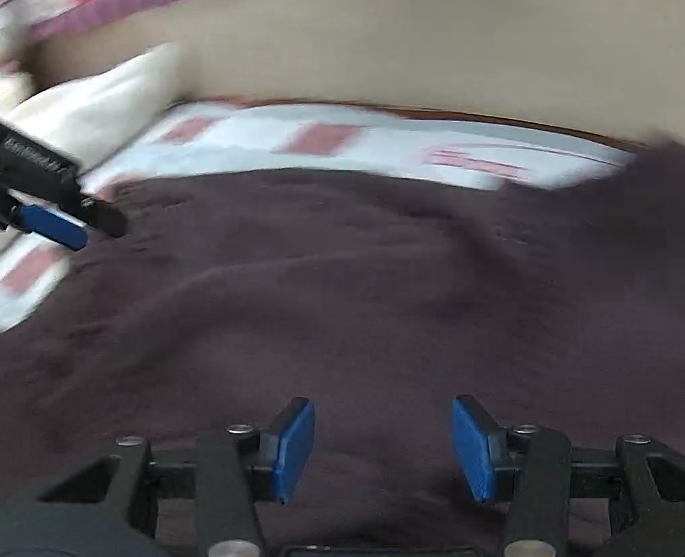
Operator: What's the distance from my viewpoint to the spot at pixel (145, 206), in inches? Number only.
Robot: 16.7
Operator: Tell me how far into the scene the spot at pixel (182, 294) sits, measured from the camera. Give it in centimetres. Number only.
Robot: 29.7
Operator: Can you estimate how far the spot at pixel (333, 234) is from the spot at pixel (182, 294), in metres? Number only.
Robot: 0.109
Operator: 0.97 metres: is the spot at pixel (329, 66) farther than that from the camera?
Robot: nope
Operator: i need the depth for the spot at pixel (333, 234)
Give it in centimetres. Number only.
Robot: 34.0
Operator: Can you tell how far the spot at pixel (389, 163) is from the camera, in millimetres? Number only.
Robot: 435
